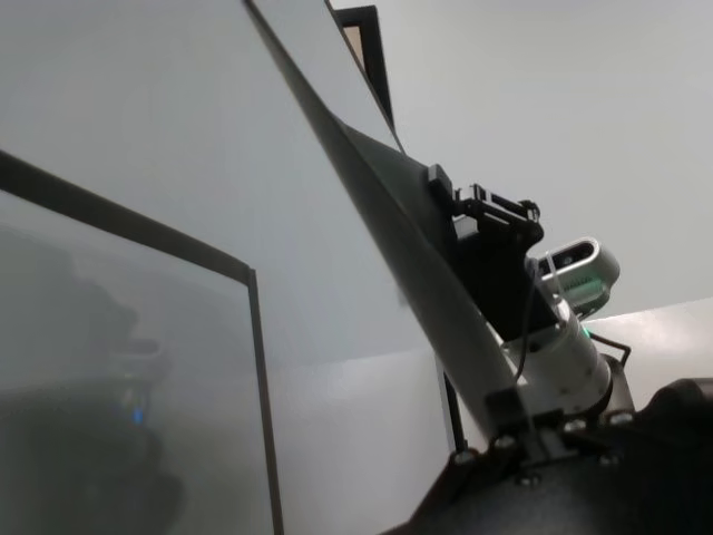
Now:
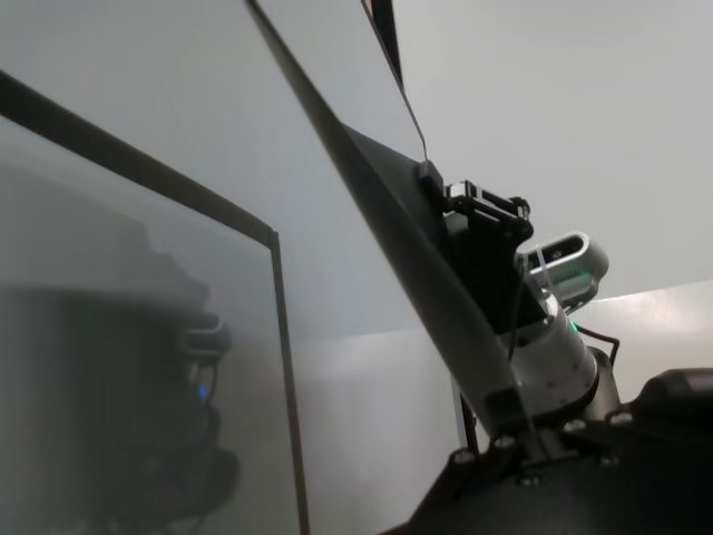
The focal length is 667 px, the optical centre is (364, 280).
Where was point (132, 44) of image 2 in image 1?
[102, 107]
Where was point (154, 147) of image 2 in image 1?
[125, 201]
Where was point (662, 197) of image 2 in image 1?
[650, 212]
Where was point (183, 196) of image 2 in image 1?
[154, 244]
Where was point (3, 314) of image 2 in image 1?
out of view
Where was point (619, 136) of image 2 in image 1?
[607, 153]
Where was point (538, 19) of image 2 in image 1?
[524, 41]
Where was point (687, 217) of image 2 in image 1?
[676, 231]
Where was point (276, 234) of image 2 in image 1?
[253, 271]
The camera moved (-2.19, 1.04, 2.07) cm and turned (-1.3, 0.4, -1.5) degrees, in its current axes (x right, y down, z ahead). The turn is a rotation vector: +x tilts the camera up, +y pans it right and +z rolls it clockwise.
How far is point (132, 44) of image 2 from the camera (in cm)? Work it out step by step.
Match in image 1: (102, 107)
Lens distortion: small
Corrected for the turn = (102, 107) rotated by (1.3, -0.4, 1.5) degrees = (100, 83)
Disparity in y = 83 - 44 = 39 px
Pixels from centre = 83 - 280 = -197 px
Depth = (focal length * move down - pixels from centre * move ahead) / disparity = (667 * 1.04 - (-197) * 2.07) / 39 = (693.68 - (-407.79)) / 39 = 1101.47 / 39 = 28.2 cm
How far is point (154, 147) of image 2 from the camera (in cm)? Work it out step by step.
Match in image 1: (125, 201)
Lens distortion: small
Corrected for the turn = (125, 201) rotated by (1.3, -0.4, 1.5) degrees = (121, 179)
Disparity in x = 121 - 154 = -33 px
Pixels from centre = 121 - 364 = -243 px
Depth = (focal length * move right - pixels from centre * move ahead) / disparity = (667 * (-2.19) - (-243) * 2.07) / (-33) = (-1460.73 - (-503.01)) / (-33) = -957.72 / (-33) = 29.0 cm
